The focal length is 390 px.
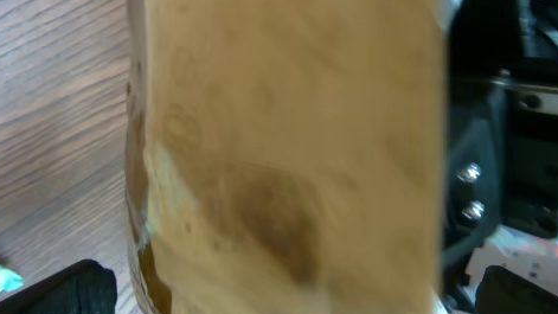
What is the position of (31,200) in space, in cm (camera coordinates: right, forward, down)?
(-19.0, 30.1, 3.4)

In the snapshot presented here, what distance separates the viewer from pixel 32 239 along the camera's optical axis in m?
0.30

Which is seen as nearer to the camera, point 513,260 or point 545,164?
point 545,164

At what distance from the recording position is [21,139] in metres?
0.29

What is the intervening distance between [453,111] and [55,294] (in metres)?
0.12

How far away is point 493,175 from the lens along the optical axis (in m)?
0.14

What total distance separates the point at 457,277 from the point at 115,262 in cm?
33.9

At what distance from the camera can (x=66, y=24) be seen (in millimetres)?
309

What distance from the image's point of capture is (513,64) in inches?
5.10

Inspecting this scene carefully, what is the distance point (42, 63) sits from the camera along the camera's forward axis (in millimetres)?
300

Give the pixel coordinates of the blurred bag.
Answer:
[290,135]

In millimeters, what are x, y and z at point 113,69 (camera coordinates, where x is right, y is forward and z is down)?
(-142, 333, -76)

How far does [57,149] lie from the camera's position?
0.31 metres

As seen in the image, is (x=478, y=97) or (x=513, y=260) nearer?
(x=478, y=97)

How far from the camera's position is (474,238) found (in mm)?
148

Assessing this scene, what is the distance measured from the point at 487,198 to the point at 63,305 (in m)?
0.14

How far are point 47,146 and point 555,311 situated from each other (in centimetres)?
33.3
